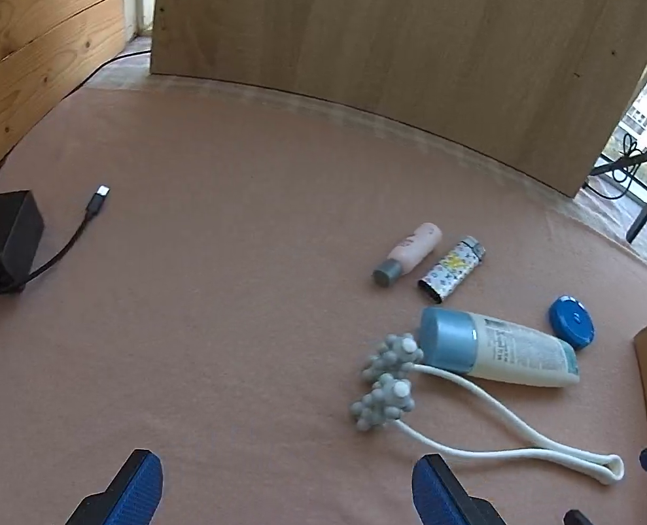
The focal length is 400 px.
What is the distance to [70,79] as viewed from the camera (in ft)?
1.22

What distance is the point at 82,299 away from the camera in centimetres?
22.7

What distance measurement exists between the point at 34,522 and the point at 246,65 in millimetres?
462

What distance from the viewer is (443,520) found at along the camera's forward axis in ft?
0.26

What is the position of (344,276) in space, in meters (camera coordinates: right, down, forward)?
(0.015, 0.010, 0.285)

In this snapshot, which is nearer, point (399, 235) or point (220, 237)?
point (220, 237)

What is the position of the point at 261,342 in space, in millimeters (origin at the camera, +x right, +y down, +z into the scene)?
(-38, 48, 239)

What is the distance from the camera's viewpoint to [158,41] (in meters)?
0.40

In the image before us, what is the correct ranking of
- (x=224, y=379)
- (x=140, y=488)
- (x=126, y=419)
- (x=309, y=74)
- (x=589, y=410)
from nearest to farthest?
(x=140, y=488)
(x=126, y=419)
(x=224, y=379)
(x=589, y=410)
(x=309, y=74)

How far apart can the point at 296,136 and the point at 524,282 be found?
0.25 m

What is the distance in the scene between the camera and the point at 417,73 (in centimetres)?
40.8

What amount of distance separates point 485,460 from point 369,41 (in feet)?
1.33

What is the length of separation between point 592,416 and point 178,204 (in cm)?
37.7

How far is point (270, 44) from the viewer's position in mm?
401

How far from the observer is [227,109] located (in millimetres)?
391

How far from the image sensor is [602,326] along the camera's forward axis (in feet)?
1.09

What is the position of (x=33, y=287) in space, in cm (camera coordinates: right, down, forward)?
(-19.7, 0.7, 22.4)

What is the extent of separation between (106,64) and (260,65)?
0.21m

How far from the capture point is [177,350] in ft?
0.73

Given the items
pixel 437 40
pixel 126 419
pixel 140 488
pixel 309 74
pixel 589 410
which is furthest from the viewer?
pixel 309 74

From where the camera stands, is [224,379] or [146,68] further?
[146,68]

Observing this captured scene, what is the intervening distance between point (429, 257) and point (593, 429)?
202mm

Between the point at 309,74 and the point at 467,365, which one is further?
the point at 309,74
